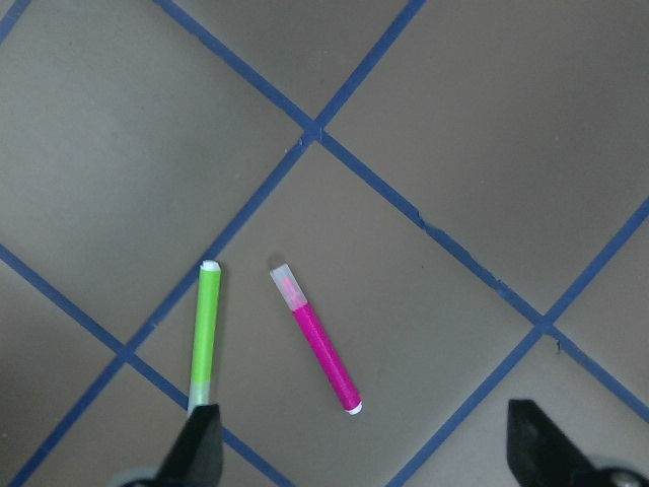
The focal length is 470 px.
**Question:** distance camera the surface at column 341, row 251
Roughly is fine.
**Answer:** 377mm

**Question:** distance camera the surface at column 269, row 95
Roughly is fine.
**Answer:** 366mm

**Question:** distance camera the surface at column 280, row 371
Roughly is fine.
**Answer:** 389mm

**Question:** distance camera the surface at column 315, row 390
Roughly is fine.
**Answer:** 390mm

**Question:** distance camera the surface at column 346, row 305
Roughly is fine.
**Answer:** 382mm

**Question:** distance camera the surface at column 582, row 75
Roughly is fine.
**Answer:** 358mm

**Question:** camera to the surface at column 435, row 231 distance pls
Roughly is fine.
**Answer:** 373mm

